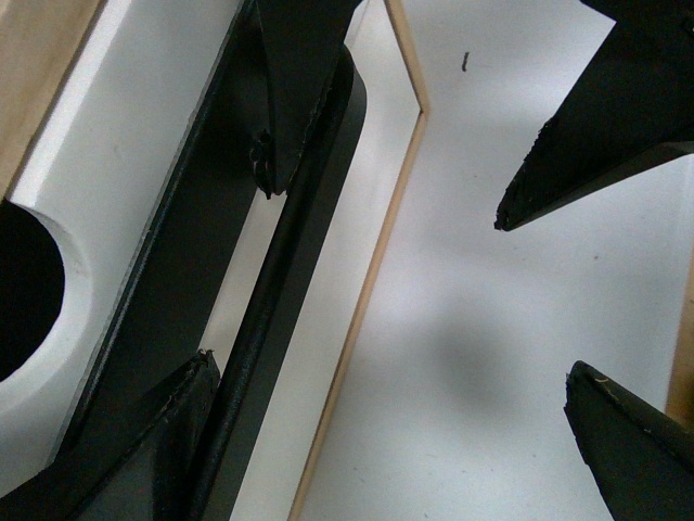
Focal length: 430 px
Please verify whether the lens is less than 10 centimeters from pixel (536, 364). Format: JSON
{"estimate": false}

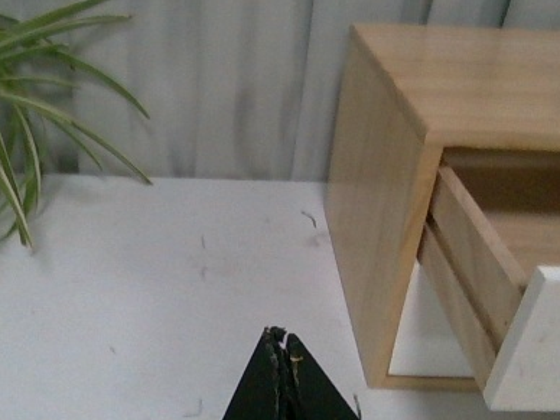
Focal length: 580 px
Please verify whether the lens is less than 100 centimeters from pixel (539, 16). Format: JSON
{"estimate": true}

